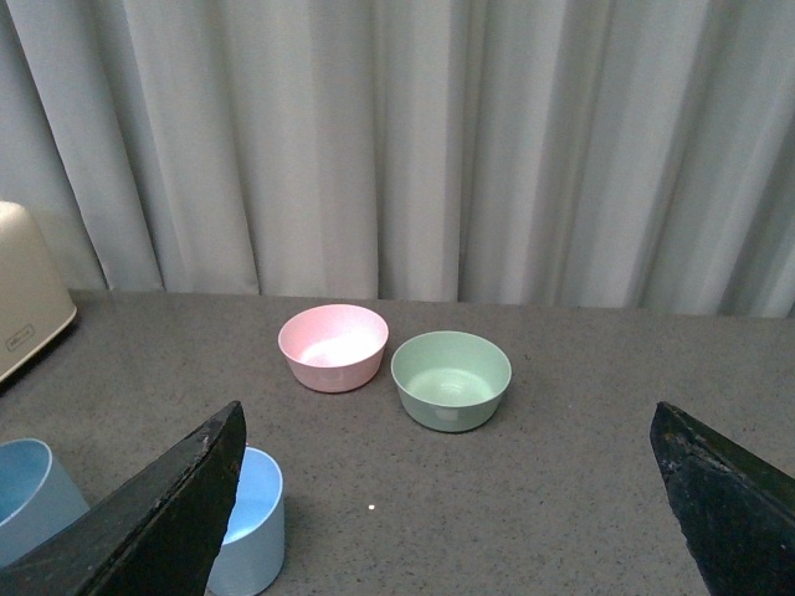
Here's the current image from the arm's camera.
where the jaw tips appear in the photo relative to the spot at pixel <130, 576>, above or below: Above
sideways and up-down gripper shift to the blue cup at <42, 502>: Left 228 mm, down 188 mm
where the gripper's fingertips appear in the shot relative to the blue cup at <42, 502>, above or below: Above
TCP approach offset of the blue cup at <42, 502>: 124 mm
